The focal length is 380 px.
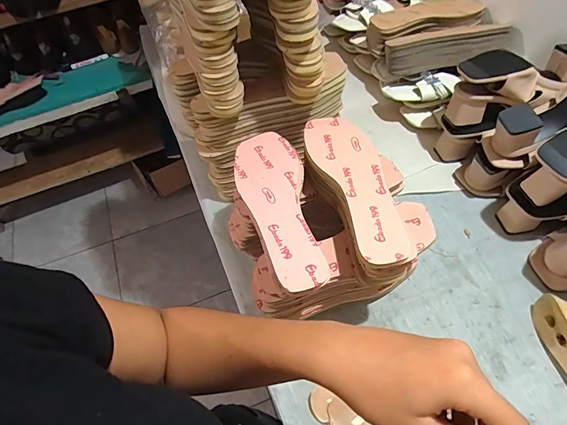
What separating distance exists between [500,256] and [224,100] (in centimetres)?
49.6

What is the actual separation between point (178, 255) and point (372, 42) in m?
1.128

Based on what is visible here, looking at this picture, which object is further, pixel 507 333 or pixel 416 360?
pixel 507 333

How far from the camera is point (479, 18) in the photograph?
82.7 cm

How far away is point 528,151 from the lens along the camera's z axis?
592mm

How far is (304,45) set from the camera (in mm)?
475

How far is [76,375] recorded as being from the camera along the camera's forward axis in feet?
0.600

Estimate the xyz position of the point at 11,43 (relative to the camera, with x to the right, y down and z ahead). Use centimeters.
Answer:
(-87.5, -54.3, 123.1)

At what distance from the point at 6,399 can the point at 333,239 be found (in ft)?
1.298

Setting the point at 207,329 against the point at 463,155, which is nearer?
the point at 207,329

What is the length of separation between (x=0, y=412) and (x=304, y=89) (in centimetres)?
47.3

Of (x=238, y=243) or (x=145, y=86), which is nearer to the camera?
(x=238, y=243)

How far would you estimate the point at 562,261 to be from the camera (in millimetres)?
564

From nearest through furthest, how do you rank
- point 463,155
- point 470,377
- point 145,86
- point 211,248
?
1. point 470,377
2. point 463,155
3. point 145,86
4. point 211,248

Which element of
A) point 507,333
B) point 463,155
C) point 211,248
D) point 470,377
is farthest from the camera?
point 211,248

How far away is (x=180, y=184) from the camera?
163.9cm

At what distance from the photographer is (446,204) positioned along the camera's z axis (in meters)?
0.676

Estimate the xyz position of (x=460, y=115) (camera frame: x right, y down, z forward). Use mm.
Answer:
(301, -165, 651)

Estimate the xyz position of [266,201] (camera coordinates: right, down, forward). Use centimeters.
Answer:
(-2.1, -1.3, 47.0)

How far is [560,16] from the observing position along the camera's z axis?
0.714 metres

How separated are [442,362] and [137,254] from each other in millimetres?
1569

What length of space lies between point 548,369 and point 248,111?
55.0 cm

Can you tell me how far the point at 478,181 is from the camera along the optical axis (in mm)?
661
